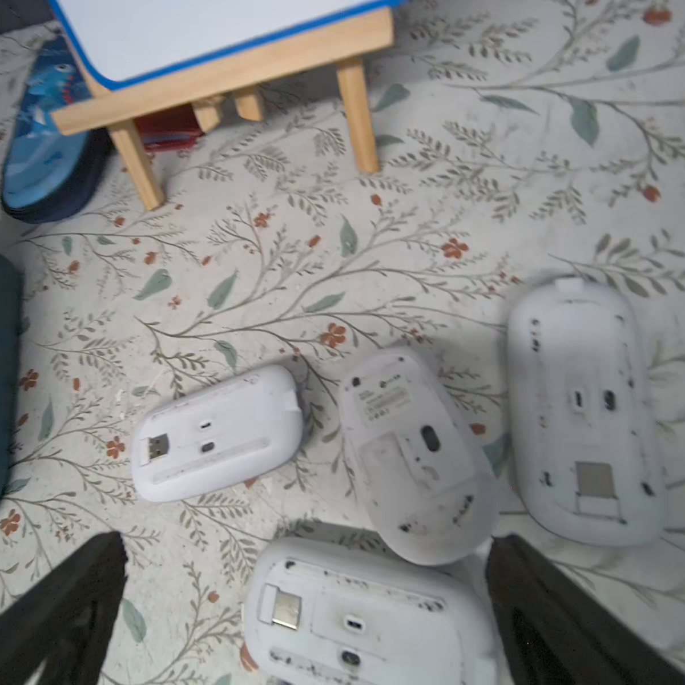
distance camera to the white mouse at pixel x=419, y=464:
0.176 metres.
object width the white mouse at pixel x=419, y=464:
0.058 metres.
